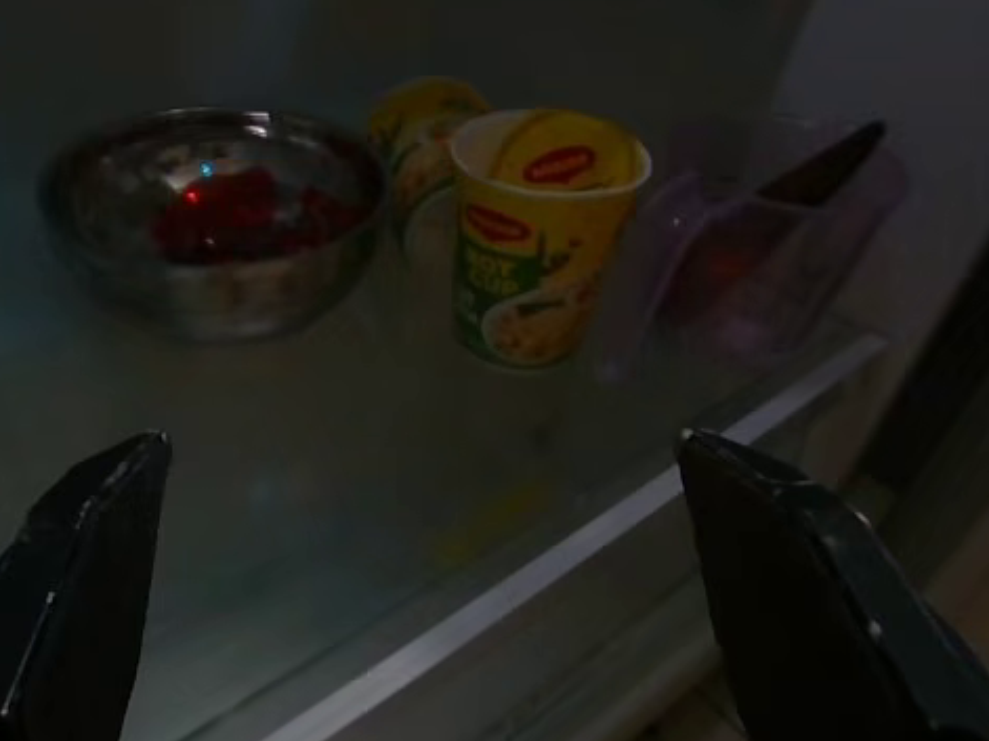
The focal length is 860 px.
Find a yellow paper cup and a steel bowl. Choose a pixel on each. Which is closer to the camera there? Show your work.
Yellow paper cup: at (532, 246), depth ≈ 38.9 cm
Steel bowl: at (108, 187), depth ≈ 44.5 cm
Depths: 38.9 < 44.5
Answer: yellow paper cup
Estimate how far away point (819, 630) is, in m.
0.077
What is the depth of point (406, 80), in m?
0.530
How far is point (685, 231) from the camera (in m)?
0.400
